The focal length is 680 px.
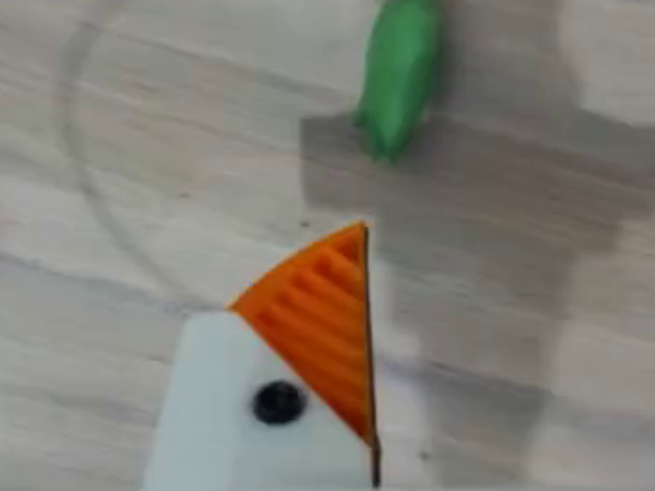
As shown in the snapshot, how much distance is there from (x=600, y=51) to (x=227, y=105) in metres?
0.198

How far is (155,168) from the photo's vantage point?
1.239 feet

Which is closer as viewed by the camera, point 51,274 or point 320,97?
point 320,97

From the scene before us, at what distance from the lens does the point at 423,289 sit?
0.375 metres

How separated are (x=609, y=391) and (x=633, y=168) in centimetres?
12.6

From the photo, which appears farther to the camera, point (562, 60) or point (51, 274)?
point (51, 274)

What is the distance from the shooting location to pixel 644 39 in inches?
13.56

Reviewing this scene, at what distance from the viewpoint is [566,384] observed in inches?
14.86

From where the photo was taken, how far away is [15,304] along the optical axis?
0.401m

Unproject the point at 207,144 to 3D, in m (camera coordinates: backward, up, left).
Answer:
(-0.372, 0.055, 0.064)

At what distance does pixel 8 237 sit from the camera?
393 millimetres

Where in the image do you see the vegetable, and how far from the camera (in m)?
(401,53), 0.323 m

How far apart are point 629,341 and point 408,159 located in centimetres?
16.1

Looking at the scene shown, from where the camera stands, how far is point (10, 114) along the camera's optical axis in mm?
380

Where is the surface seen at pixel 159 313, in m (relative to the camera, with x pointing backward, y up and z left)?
(-0.393, -0.039, 0.096)

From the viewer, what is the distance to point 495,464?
1.281 feet

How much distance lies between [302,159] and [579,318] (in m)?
0.177
